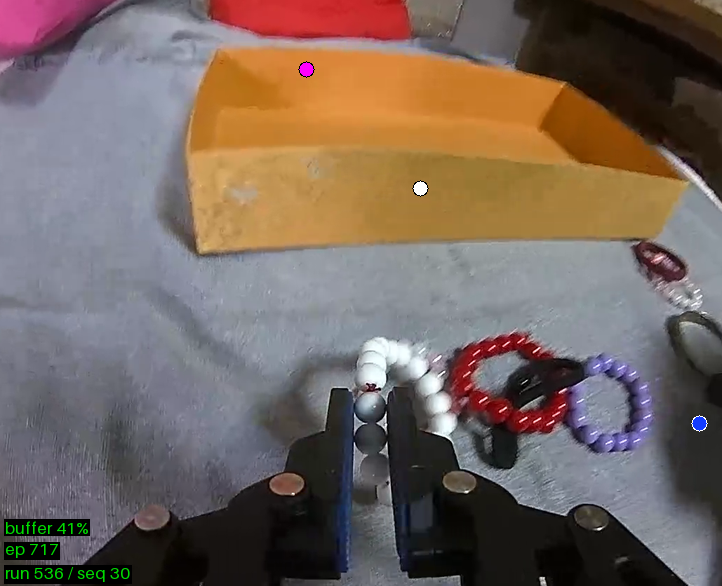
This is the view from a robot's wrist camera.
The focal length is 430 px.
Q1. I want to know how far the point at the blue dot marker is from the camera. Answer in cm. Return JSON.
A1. {"result_cm": 18.4}

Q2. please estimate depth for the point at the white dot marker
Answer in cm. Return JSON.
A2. {"result_cm": 22.3}

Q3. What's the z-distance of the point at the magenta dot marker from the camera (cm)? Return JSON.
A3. {"result_cm": 33.9}

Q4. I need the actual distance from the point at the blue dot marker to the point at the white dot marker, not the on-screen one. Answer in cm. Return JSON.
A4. {"result_cm": 21.4}

